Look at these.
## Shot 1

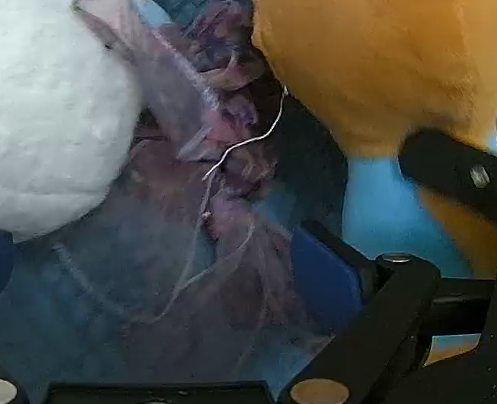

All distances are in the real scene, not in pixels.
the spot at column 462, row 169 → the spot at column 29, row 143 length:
12.3 cm.
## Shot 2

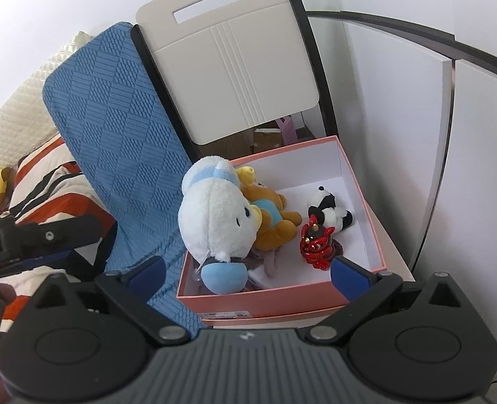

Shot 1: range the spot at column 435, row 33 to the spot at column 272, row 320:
13.1 cm.
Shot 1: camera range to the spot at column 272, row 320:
20.3 cm.
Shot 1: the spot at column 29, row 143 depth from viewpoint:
11.2 cm.
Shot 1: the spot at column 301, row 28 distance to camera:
14.4 cm.
